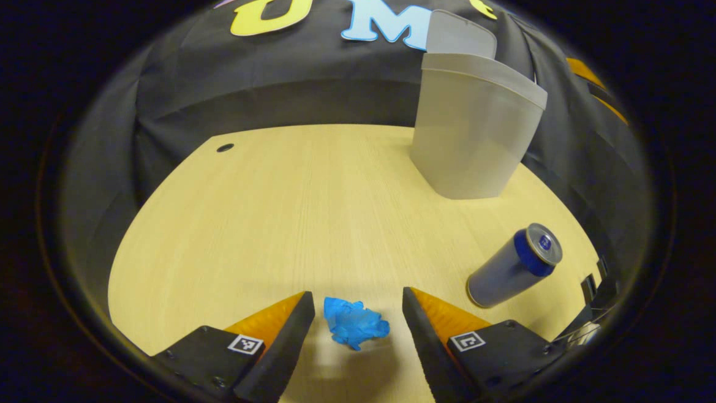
Q: When you look at this photo, can you tell me which of the two, the desktop at (277, 204) or the pop can at (513, 266), is positioned farther away from the camera that took it?
A: the desktop
Q: When you look at this photo, can you tell me which of the two, the garbage bin at (473, 131) or the surface at (444, 222), is positioned farther away from the camera that took it?
A: the surface at (444, 222)
Q: When you look at this photo, can you tell me which of the two, the surface at (253, 217) or the surface at (461, 87), is positioned farther away from the camera that took it?
A: the surface at (253, 217)
Q: When you look at this photo, can you tell me which of the two, the surface at (201, 170) or the surface at (483, 282), is positioned farther away from the camera that took it?
A: the surface at (201, 170)
